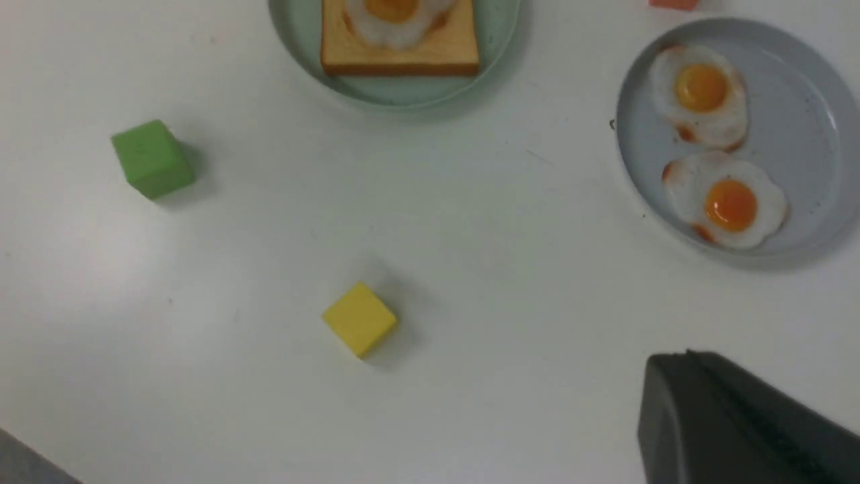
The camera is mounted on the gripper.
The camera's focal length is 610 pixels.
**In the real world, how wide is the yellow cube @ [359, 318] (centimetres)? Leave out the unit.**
3.5

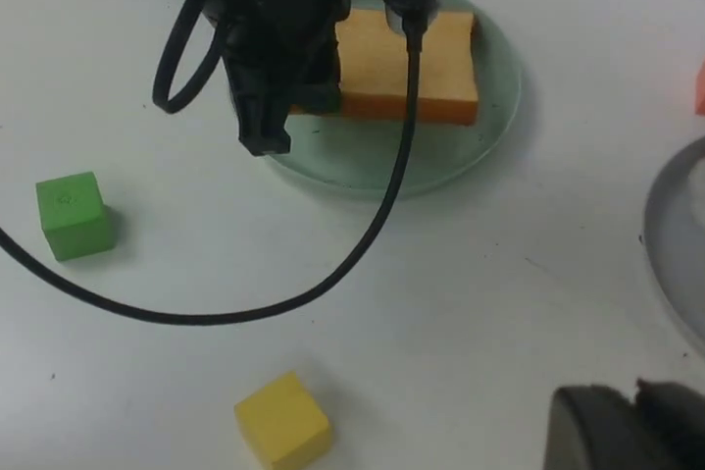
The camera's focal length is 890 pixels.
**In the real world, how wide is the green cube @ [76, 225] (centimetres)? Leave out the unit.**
3.7

